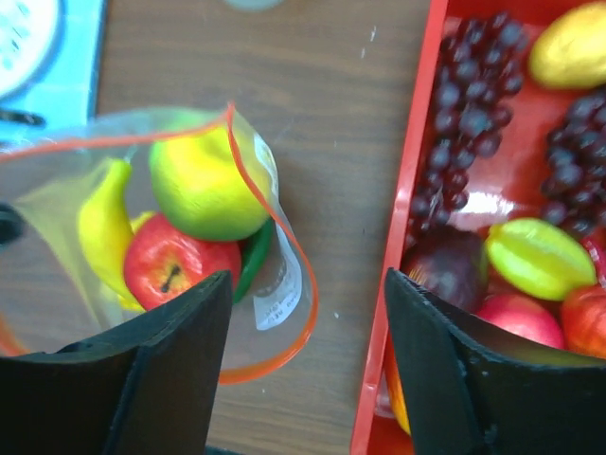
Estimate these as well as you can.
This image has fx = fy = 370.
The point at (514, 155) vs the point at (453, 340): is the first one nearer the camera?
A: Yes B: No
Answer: B: No
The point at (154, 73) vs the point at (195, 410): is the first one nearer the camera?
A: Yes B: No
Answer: B: No
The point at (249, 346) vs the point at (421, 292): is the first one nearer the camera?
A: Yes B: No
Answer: B: No
